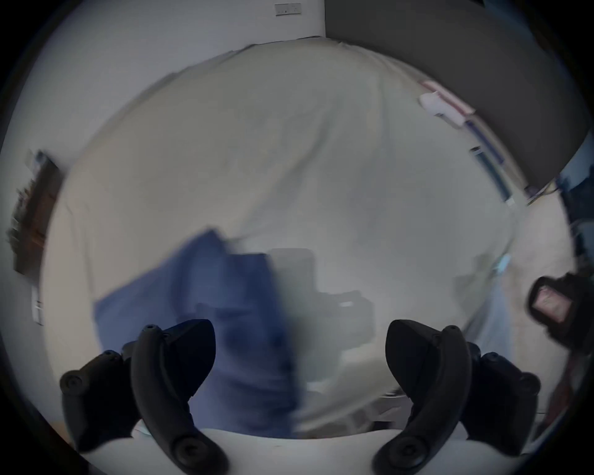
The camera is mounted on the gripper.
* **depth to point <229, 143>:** 22.9 cm
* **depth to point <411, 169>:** 23.7 cm
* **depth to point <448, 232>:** 20.6 cm
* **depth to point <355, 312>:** 16.3 cm
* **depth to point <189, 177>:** 20.6 cm
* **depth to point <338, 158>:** 22.9 cm
